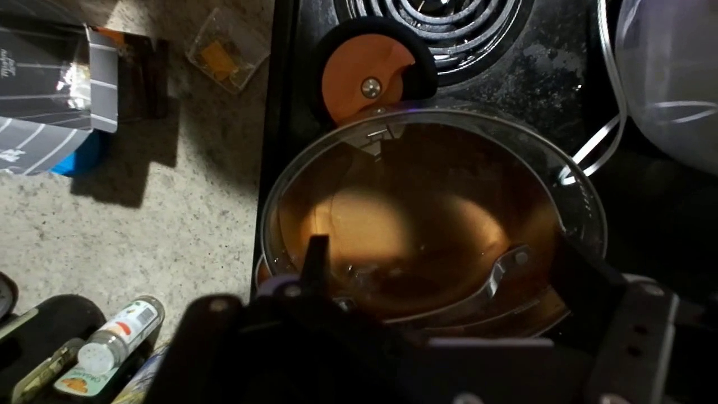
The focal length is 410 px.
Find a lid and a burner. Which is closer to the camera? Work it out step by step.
Lid: at (96, 358), depth ≈ 44.3 cm
Burner: at (467, 28), depth ≈ 37.7 cm
Depths: 37.7 < 44.3
Answer: burner
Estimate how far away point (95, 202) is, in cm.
50.0
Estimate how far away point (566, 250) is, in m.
0.15
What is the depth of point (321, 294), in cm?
11.9
